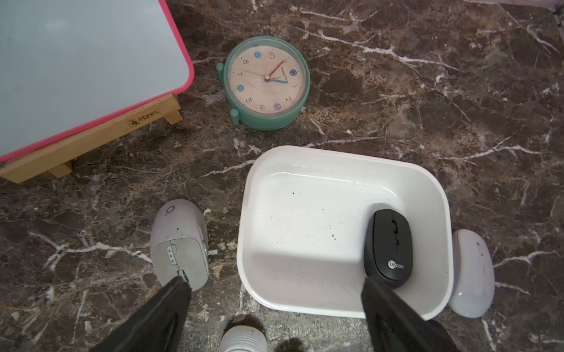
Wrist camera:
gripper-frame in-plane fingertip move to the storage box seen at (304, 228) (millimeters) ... 41 to the right, 99 down
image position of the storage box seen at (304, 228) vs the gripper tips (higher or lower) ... higher
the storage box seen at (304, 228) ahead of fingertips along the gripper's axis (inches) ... 6.1
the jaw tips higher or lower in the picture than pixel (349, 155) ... lower
